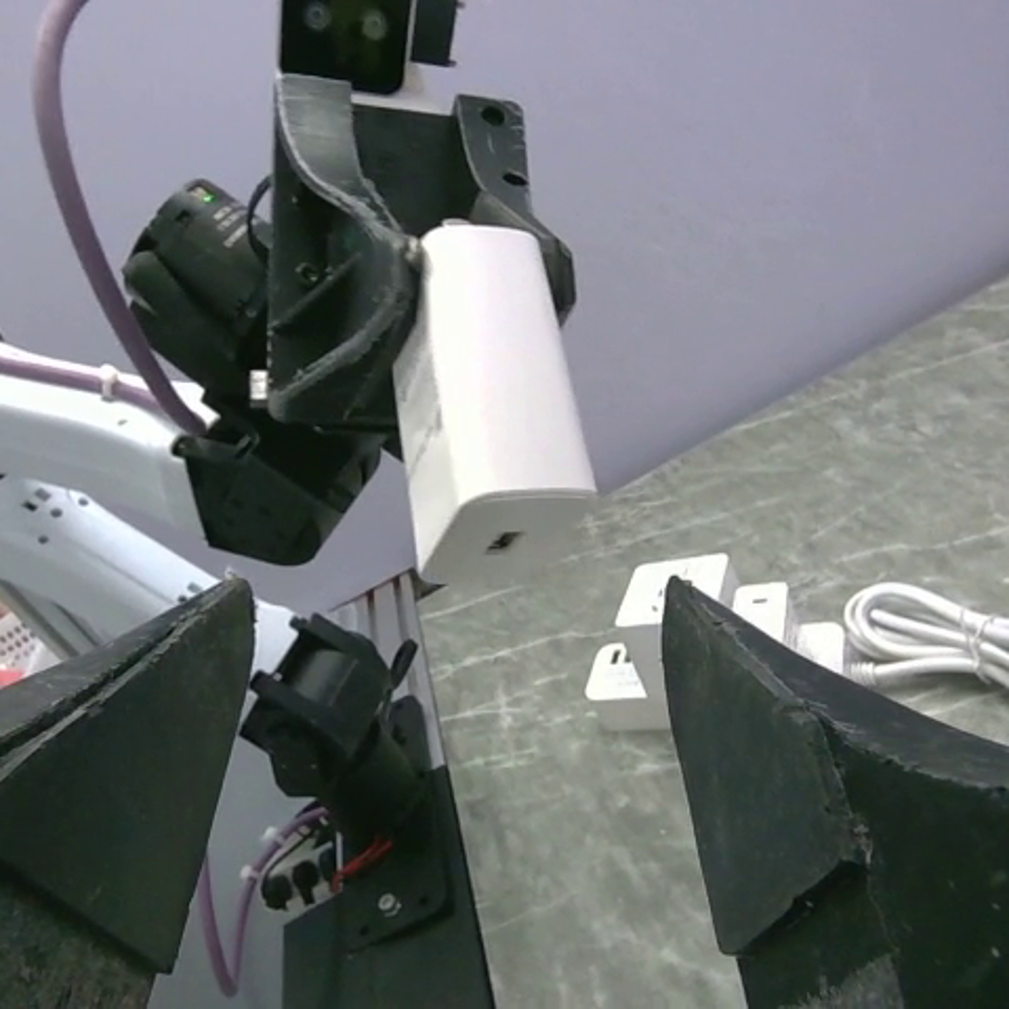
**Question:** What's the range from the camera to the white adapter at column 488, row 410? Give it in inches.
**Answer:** around 5.6 in

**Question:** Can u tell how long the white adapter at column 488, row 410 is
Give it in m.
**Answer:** around 0.068 m

